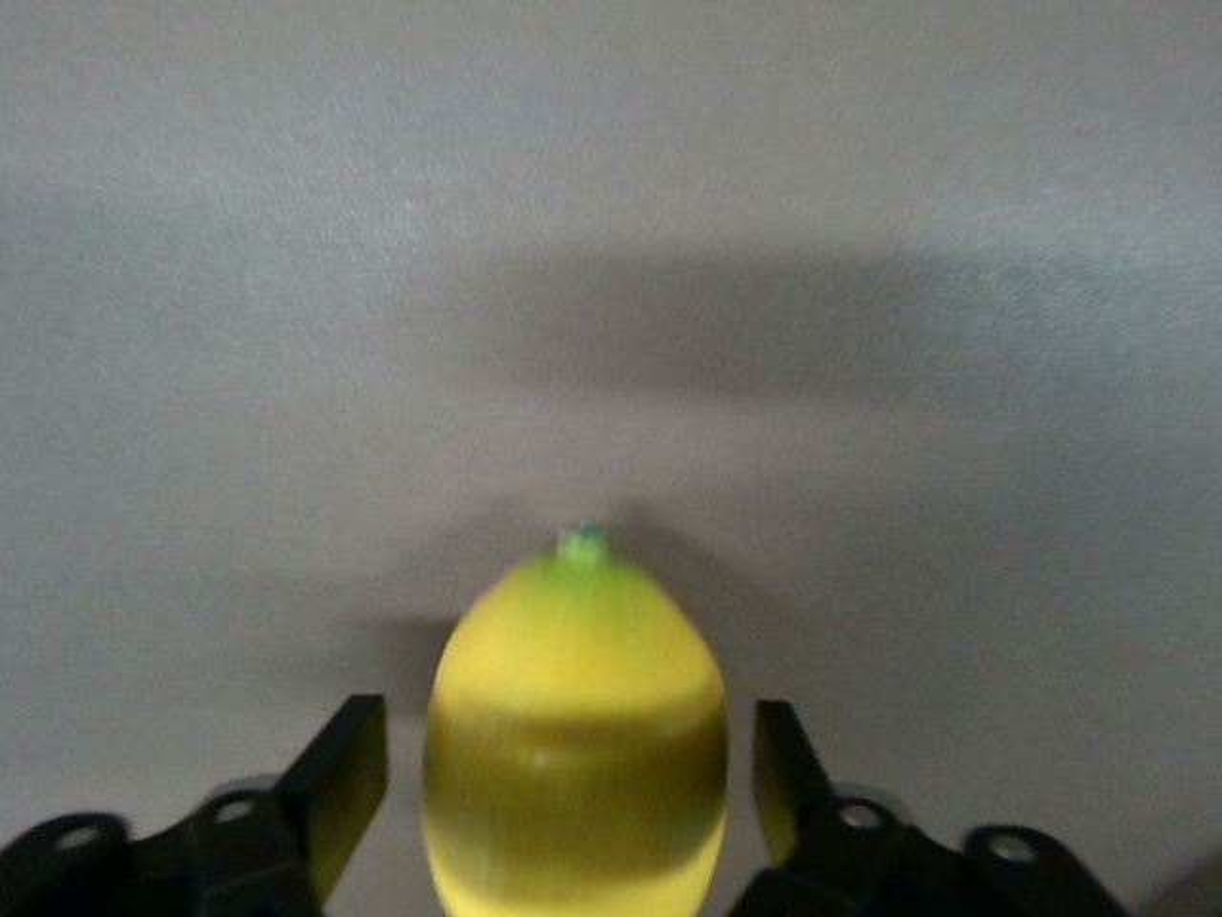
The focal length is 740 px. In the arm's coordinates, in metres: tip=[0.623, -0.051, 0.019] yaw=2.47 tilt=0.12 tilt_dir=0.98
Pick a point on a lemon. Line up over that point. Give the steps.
Lemon: pixel (575, 734)
Going straight down, the gripper lands at: (570, 746)
Error right in the image ~ 0.004 m
Error up in the image ~ 0.024 m
Image right, in the arm's axes = (cos(yaw), sin(yaw)) = (cos(2.47), sin(2.47)) = (-0.783, 0.622)
Image up, in the arm's axes = (-sin(yaw), cos(yaw)) = (-0.622, -0.783)
Move = error right * image right + error up * image up = 0.004 * (-0.783, 0.622) + 0.024 * (-0.622, -0.783) = (-0.018, -0.016) m
Goal = tip + move = (0.623, -0.051) + (-0.018, -0.016) = (0.605, -0.067) m
Distance to move = sqrt((-0.018)**2 + (-0.016)**2) = 0.024 m
Lined up before moving (within 0.02 m)? 0.024 >= 0.02, so no
